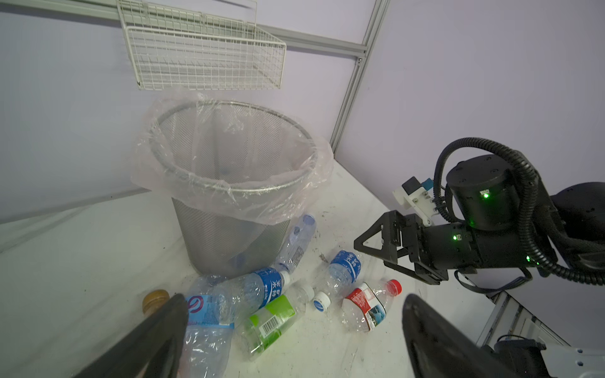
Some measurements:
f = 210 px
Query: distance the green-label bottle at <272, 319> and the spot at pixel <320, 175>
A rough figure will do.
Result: about 246 mm
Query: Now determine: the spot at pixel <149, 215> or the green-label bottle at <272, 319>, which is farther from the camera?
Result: the spot at pixel <149, 215>
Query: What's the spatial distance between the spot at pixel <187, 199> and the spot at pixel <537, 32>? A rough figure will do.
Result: about 758 mm
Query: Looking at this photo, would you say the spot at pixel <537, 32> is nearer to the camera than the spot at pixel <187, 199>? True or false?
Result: false
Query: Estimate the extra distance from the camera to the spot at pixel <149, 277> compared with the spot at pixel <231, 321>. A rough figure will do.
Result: about 63 mm
